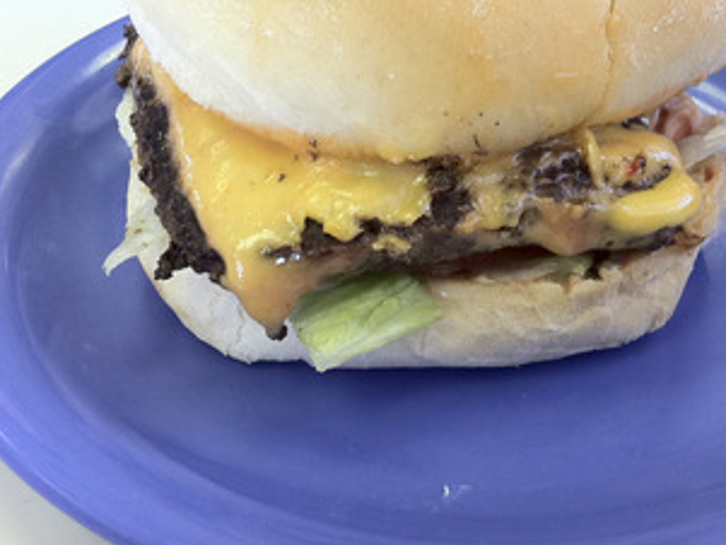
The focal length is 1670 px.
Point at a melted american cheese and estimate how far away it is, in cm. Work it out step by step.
Pixel: (391, 194)
Opposite edges: (189, 198), (700, 194)
Apparent size = √((700 - 189)² + (198 - 194)²) = 511 px
Real size ≈ 9.6 cm
Distance from the camera = focal length · real size / apparent size = 1670 · 9.6 / 511 = 31.4 cm
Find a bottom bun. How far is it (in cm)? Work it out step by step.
Pixel: (466, 305)
Opposite edges: (109, 261), (678, 300)
Apparent size = √((678 - 109)² + (300 - 261)²) = 570 px
Real size ≈ 11.4 cm
Distance from the camera = focal length · real size / apparent size = 1670 · 11.4 / 570 = 33.4 cm
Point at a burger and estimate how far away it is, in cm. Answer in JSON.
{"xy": [435, 71], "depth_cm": 30.8}
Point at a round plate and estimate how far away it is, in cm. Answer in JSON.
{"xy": [548, 452], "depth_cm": 31.8}
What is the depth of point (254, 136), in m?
0.32
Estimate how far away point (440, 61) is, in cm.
30.7
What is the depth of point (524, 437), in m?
0.32
